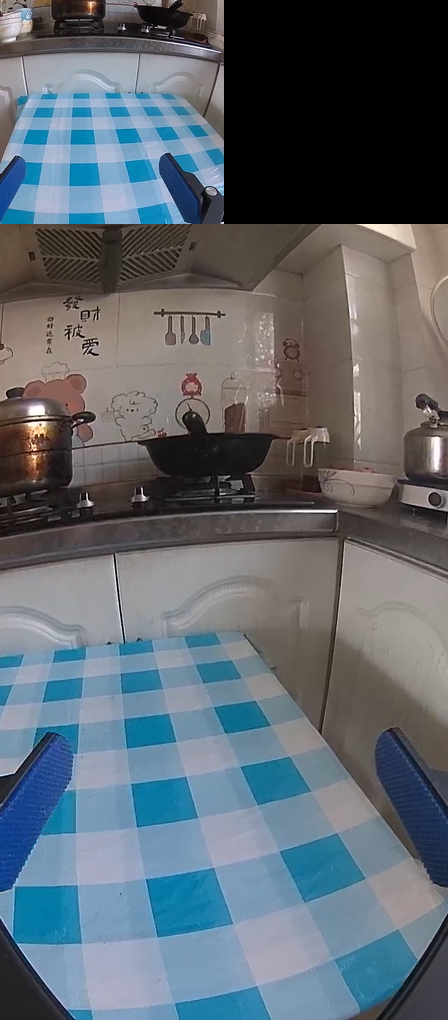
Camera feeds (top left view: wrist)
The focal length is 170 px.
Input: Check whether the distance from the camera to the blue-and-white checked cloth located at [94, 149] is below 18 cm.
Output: No
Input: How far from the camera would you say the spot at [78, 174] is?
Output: About 30 cm
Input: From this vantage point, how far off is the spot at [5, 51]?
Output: About 44 cm
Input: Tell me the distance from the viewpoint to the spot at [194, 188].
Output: About 7 cm
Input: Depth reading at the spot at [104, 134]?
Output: About 41 cm
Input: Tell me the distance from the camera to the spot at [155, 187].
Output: About 29 cm
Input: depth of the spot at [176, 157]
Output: About 36 cm
